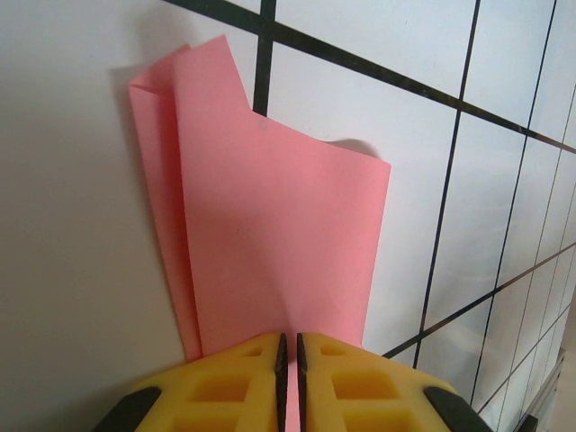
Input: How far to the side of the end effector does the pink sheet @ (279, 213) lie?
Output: 3 mm left.
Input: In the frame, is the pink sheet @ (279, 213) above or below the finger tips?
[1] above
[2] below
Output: 1
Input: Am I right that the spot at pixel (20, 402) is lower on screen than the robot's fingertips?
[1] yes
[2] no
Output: 1
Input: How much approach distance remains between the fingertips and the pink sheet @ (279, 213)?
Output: 7 mm.
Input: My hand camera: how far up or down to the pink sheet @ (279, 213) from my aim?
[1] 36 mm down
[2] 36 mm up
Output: 2
